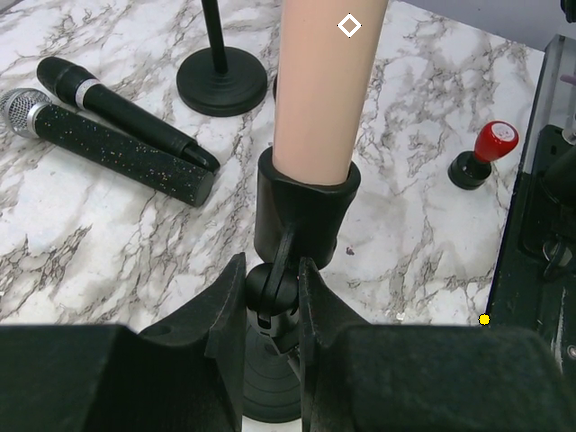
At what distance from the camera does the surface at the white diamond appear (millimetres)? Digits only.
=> 104
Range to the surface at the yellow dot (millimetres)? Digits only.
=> 333
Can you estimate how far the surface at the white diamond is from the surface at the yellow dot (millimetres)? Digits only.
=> 322
